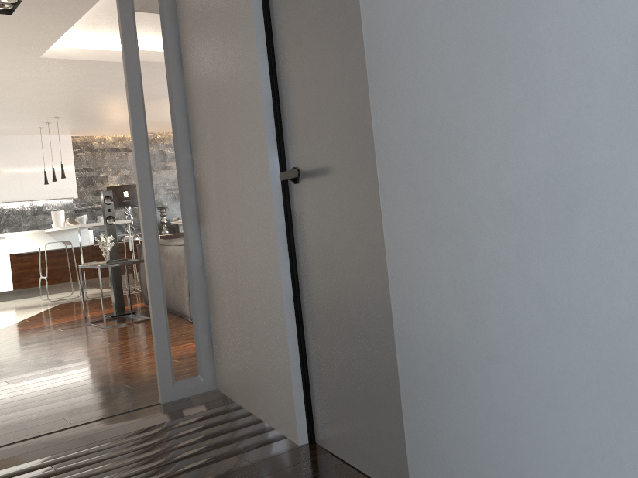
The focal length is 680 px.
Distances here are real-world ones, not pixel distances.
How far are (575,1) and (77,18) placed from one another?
5215mm

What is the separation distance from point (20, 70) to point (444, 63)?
263 inches

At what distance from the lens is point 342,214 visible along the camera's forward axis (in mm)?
2079

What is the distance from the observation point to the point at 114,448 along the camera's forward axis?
276 cm

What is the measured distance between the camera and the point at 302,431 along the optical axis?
8.21 feet

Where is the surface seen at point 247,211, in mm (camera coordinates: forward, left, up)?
(2745, 281, 110)

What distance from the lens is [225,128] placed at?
9.48ft

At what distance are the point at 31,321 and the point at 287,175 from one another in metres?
6.08

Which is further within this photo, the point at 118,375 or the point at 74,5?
the point at 74,5

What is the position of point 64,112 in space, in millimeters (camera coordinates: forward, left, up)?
(9360, 3358, 1689)

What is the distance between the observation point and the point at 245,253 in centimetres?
283

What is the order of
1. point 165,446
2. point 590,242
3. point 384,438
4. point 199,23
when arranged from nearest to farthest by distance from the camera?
point 590,242, point 384,438, point 165,446, point 199,23

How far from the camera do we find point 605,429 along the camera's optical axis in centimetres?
89

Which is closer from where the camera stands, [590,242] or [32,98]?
[590,242]

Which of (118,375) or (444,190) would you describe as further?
(118,375)

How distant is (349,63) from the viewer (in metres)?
1.93

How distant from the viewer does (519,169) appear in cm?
98

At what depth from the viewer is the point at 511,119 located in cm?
98

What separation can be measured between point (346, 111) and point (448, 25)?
0.90m

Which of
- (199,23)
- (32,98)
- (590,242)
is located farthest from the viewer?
(32,98)

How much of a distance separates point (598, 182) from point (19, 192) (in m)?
11.3

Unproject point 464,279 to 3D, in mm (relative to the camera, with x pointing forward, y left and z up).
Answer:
(1137, -245, -69)

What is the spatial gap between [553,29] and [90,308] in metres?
7.95
